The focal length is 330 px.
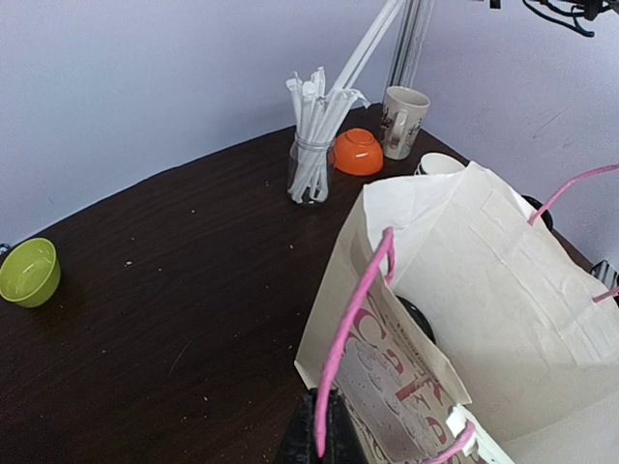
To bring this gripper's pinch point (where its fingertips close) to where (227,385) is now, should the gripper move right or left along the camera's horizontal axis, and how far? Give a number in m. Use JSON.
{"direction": "left", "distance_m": 0.107}

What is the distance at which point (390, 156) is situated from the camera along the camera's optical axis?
668mm

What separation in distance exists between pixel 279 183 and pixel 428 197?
39.4cm

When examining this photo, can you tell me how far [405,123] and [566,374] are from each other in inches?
20.61

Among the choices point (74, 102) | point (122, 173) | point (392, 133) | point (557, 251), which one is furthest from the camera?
point (392, 133)

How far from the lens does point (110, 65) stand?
38.7 centimetres

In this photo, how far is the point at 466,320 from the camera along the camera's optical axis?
26.5 cm

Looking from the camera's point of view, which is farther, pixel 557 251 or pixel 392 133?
pixel 392 133

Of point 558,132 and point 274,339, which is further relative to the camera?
point 558,132

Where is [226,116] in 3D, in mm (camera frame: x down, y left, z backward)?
(-252, 185, -603)

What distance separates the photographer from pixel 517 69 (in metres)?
0.563

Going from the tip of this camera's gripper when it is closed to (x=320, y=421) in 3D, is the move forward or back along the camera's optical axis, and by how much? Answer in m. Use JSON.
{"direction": "back", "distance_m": 0.019}

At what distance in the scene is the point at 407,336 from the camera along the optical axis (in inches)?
5.10

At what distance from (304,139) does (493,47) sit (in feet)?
1.760

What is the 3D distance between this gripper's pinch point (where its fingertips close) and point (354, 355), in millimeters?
82

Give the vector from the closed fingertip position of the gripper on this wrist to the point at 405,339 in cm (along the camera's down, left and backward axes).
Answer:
(-1.1, -3.6, -3.7)

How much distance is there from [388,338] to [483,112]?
75.3 centimetres

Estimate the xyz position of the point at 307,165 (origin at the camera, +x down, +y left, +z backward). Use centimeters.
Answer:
(-11.6, 1.8, -48.7)

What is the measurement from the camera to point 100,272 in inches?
16.31

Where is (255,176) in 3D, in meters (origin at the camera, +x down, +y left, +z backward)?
(-0.121, 0.116, -0.585)

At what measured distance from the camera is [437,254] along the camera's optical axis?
27.0 cm

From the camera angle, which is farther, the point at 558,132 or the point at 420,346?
the point at 558,132

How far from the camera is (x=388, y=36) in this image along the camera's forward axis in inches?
28.06

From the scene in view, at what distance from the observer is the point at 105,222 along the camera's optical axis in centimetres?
47.5

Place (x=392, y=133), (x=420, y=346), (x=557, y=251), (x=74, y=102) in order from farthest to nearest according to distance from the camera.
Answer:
(x=392, y=133) > (x=74, y=102) > (x=557, y=251) > (x=420, y=346)

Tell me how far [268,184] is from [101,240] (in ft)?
1.017

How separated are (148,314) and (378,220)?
0.338 meters
